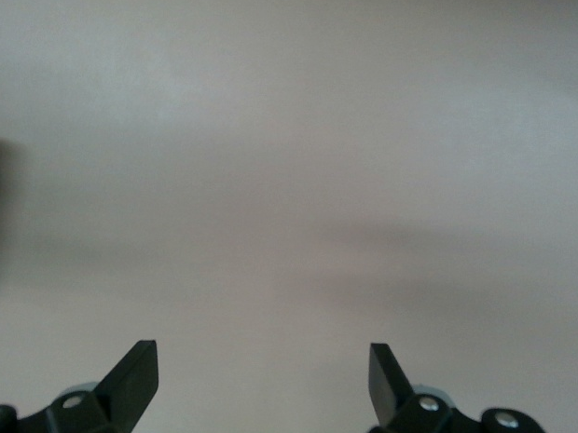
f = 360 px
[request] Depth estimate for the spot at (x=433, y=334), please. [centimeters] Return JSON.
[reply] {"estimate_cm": 54.1}
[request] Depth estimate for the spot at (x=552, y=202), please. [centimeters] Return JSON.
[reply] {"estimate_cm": 50.5}
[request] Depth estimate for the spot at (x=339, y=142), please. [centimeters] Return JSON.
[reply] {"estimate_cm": 49.2}
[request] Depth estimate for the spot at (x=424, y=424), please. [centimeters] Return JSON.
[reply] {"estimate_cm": 9.5}
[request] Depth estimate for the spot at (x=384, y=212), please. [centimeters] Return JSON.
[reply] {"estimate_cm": 50.9}
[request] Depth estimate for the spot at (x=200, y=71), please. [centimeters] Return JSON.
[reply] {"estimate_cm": 47.6}
